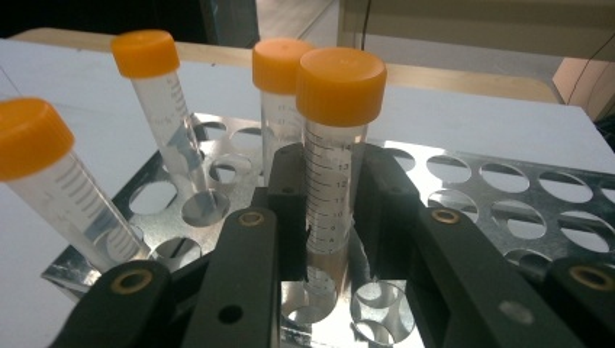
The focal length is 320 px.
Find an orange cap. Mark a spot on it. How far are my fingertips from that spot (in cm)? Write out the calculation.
Where the fingertips would meet: at (332, 192), depth ≈ 11.2 cm
Orange cap: at (36, 139), depth ≈ 7.3 cm
Ahead = object depth − fingertip depth = 7.3 − 11.2 = -3.9 cm
Right of the fingertips ≈ -7.2 cm
Down from the fingertips ≈ -1.4 cm
Total distance = √(ahead² + right² + down²) = √((-3.9)² + (-7.2)² + (-1.4)²) = 8.3 cm
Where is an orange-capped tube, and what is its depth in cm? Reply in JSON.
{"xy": [45, 176], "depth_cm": 7.8}
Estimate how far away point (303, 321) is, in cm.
7.8
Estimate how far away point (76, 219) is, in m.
0.090
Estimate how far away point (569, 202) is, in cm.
12.4
